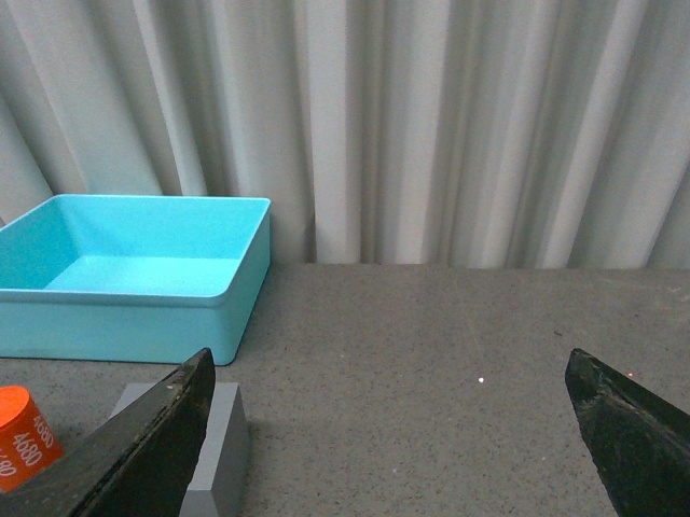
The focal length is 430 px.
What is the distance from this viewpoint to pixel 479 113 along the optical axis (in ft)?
1.85

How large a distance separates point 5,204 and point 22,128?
0.11 m

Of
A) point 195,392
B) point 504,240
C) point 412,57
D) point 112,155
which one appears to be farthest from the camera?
point 504,240

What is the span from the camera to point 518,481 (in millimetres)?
352

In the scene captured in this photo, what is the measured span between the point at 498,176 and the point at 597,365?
536mm

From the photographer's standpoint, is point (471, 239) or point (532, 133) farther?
point (471, 239)

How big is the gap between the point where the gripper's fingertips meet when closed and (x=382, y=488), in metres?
0.30

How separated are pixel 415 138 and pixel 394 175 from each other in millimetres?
64

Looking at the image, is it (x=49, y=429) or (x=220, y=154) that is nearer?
(x=49, y=429)

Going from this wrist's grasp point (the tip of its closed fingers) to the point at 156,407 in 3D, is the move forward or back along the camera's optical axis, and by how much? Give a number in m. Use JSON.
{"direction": "back", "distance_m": 0.024}

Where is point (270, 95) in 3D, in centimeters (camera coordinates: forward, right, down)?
(54.7, -9.7, -21.6)

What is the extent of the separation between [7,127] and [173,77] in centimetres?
23.1

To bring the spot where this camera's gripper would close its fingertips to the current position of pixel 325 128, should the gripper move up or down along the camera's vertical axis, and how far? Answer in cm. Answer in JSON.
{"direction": "up", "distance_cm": 19.6}

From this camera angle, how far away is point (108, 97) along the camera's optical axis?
1.764 feet

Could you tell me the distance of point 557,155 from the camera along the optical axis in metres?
0.59

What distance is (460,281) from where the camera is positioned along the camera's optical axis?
1.997 feet

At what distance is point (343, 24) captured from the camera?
1.565ft

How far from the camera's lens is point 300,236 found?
0.67 metres

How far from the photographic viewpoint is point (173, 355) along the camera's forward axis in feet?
1.50

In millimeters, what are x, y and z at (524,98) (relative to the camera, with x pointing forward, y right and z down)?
(523, 219, -203)

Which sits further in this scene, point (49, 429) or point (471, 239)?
point (471, 239)

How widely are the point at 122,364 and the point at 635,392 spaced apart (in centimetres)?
49.9

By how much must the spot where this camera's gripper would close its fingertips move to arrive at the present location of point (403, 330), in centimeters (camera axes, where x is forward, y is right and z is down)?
(41.7, 6.2, 5.7)

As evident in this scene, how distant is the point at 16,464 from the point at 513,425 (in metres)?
0.41

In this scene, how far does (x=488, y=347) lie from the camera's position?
1.614 ft

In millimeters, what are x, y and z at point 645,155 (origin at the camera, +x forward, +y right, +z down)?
(575, 405, -147)

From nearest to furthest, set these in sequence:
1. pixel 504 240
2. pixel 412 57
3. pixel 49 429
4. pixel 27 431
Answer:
pixel 27 431 < pixel 49 429 < pixel 412 57 < pixel 504 240
